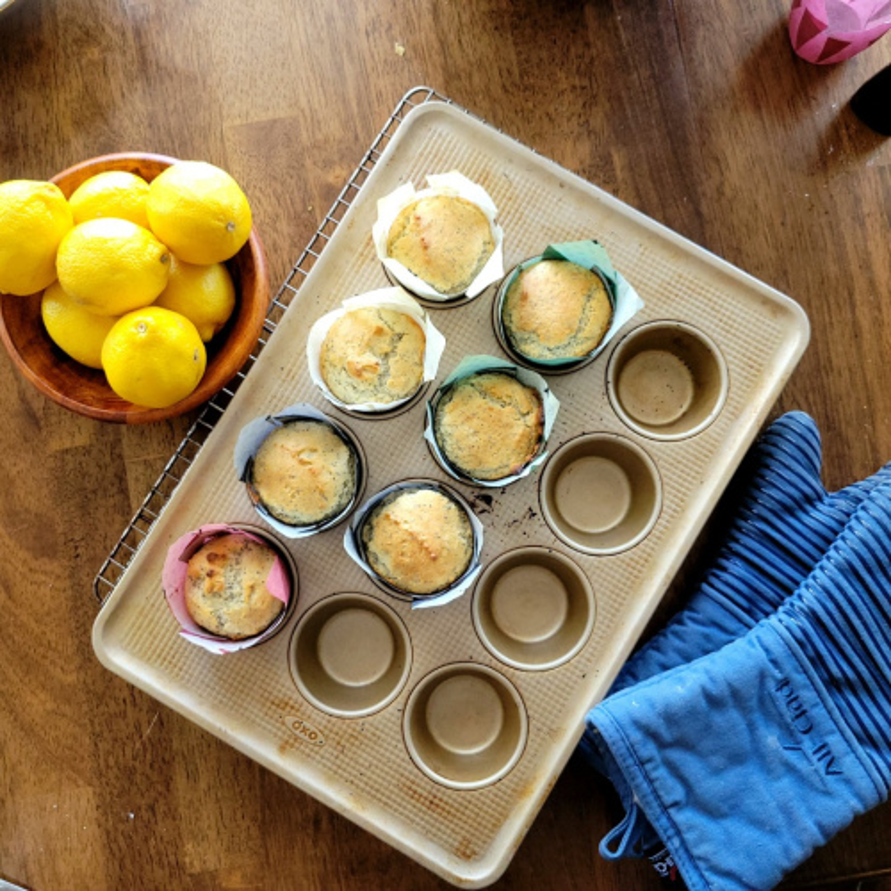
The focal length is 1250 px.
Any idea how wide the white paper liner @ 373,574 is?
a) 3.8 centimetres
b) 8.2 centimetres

b

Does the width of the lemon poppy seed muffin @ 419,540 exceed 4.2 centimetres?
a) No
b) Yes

b

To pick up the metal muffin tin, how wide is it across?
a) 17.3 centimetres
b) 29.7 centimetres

b

